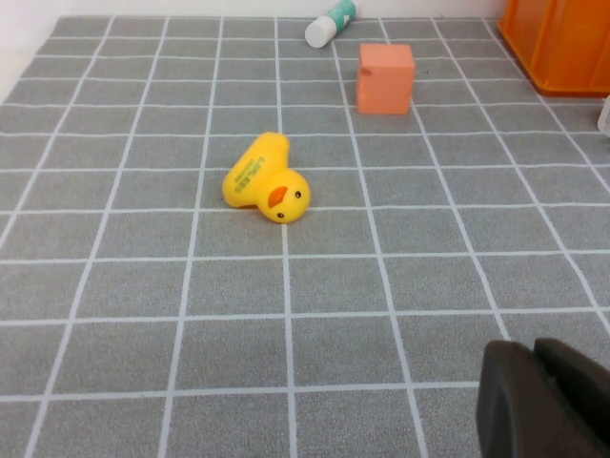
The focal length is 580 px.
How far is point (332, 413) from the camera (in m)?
0.233
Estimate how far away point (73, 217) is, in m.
0.321
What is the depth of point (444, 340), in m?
0.262
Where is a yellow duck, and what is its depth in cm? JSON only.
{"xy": [261, 180], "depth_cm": 30.7}
